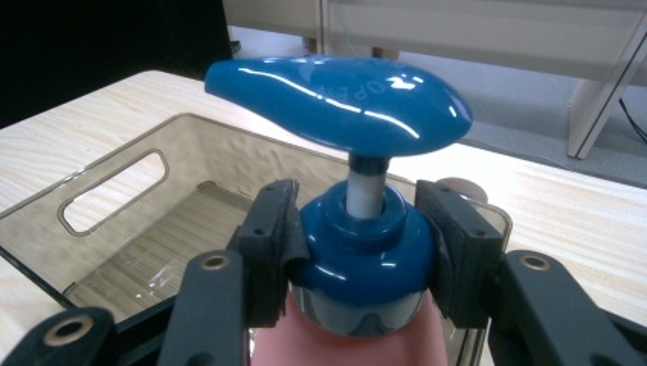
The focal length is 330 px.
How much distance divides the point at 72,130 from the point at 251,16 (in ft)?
5.43

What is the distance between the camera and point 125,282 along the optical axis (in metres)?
0.24

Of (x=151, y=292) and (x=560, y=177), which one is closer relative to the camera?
(x=151, y=292)

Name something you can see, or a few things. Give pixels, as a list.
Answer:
- clear bin (115, 206)

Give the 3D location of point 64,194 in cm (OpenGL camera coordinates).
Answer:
(-17.3, -0.7, -22.1)

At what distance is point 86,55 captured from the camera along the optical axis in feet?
3.15

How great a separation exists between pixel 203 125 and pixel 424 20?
143.3cm

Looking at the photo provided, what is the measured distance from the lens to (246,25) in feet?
6.19

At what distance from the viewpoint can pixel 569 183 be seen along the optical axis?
31.4 cm

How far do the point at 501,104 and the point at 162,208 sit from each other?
2014 mm

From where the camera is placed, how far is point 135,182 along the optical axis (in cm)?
33.2

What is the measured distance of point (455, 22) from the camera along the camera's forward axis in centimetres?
137.6

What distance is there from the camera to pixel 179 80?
0.54m

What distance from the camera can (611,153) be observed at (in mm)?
1508

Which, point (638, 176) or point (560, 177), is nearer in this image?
point (560, 177)

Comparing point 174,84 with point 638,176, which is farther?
point 638,176

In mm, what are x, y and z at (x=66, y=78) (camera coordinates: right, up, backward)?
(-720, 298, -925)

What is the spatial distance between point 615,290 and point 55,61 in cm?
120.7
